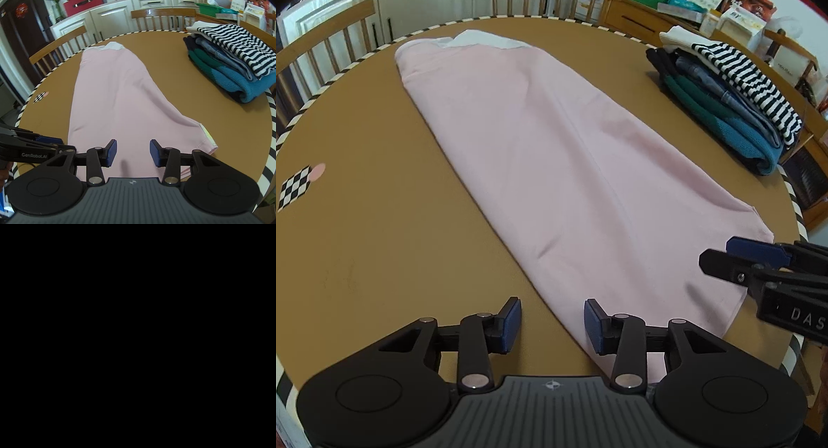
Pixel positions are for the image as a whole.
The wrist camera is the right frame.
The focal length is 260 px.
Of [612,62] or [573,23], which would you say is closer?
[612,62]

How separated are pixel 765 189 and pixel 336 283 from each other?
56.3 centimetres

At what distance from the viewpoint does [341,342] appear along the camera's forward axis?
141 mm

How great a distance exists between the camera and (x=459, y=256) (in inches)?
7.64

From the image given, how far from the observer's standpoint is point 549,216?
0.725 ft

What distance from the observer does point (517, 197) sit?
0.746 feet

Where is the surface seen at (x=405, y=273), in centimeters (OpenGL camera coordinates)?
(-11.5, -3.7, -18.0)

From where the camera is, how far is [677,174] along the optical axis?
0.897 ft

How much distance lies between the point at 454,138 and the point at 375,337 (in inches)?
8.08

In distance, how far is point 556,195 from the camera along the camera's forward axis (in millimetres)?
234

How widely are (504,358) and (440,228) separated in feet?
0.38

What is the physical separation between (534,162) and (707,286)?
0.20m

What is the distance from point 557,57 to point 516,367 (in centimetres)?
47.4

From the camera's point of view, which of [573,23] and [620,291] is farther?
[573,23]

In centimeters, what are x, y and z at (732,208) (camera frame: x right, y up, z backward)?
(21.5, 2.2, -26.0)

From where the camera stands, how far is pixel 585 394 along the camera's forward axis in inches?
2.06

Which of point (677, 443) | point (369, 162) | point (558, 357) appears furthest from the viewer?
point (369, 162)

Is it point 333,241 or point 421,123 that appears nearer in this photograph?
point 333,241

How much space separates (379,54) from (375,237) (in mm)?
490

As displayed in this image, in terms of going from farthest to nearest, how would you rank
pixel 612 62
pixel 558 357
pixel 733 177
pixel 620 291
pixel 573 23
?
pixel 573 23 → pixel 612 62 → pixel 733 177 → pixel 620 291 → pixel 558 357

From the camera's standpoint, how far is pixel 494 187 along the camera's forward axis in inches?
9.08

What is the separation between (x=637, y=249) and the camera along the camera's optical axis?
21.7cm

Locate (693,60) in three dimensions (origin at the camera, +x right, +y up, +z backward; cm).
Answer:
(22.7, 27.0, -32.1)
